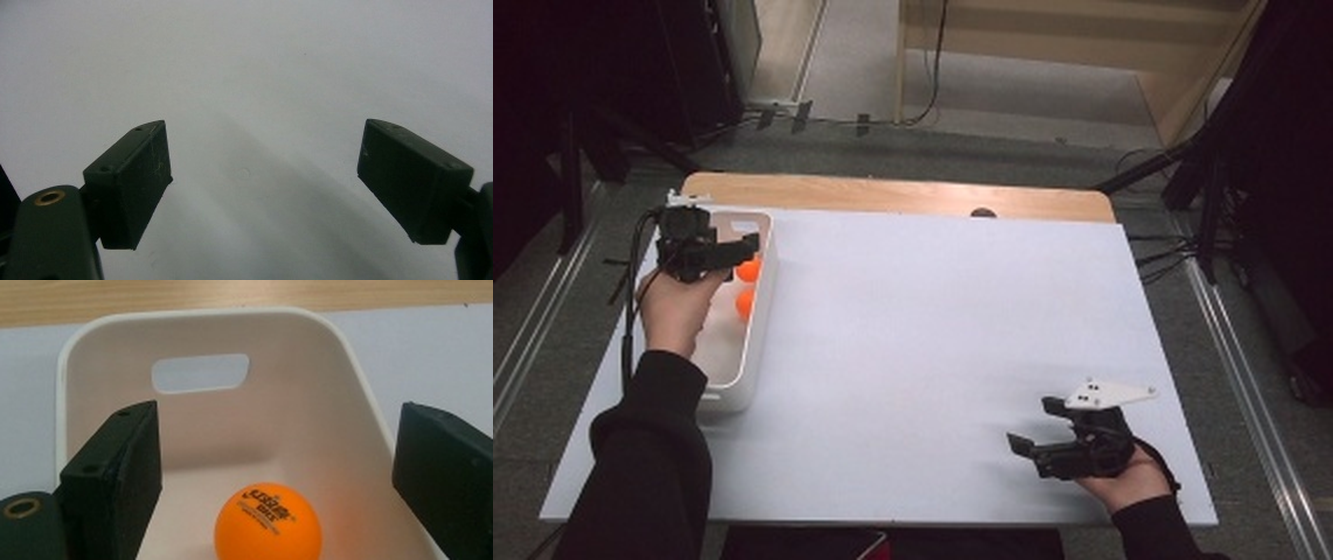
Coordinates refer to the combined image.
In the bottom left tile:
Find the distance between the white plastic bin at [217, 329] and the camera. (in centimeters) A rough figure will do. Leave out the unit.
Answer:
15
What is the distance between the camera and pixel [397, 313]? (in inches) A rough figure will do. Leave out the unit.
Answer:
12
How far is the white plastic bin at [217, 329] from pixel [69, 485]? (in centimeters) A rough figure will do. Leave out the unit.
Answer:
10
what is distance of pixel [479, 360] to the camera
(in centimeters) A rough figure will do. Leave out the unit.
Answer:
29
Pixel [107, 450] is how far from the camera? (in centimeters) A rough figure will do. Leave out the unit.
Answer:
8
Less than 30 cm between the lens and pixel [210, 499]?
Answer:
yes
